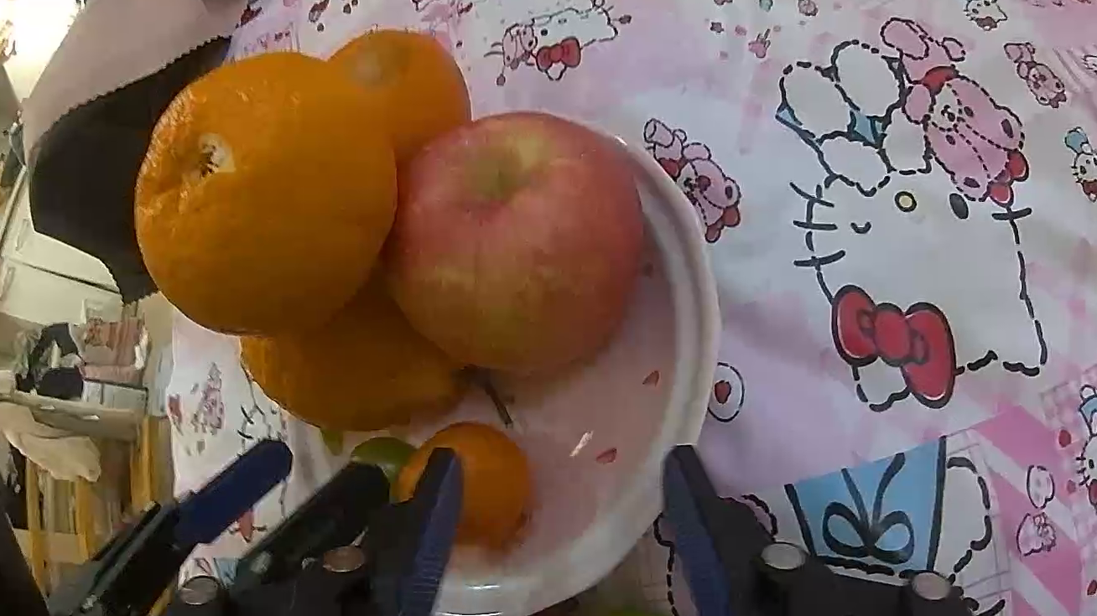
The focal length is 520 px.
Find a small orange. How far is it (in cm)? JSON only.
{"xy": [496, 473], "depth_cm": 15.3}
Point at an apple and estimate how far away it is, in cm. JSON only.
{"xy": [515, 242], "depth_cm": 12.9}
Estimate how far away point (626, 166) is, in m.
0.15
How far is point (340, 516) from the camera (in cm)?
12.8
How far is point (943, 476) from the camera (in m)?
0.12
